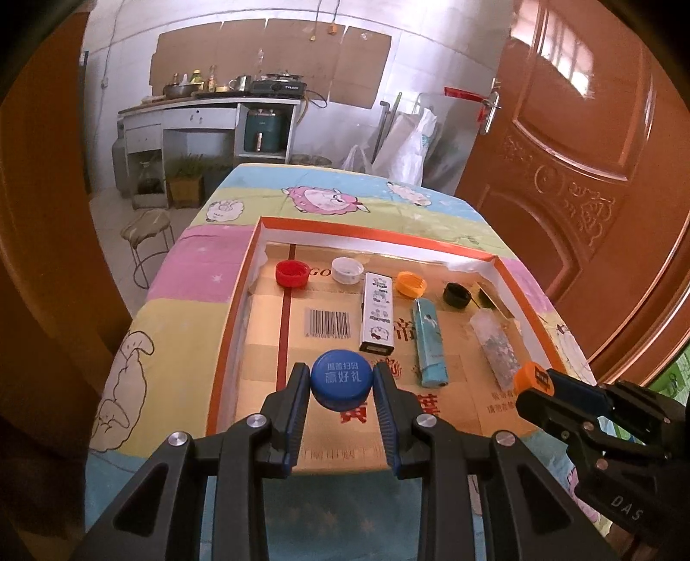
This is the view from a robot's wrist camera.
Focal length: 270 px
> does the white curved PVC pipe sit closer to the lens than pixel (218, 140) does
This image doesn't seem to have a white curved PVC pipe in it.
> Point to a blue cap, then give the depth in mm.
(342, 379), 115 millimetres
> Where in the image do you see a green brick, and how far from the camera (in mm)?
I don't see the green brick anywhere in the frame.
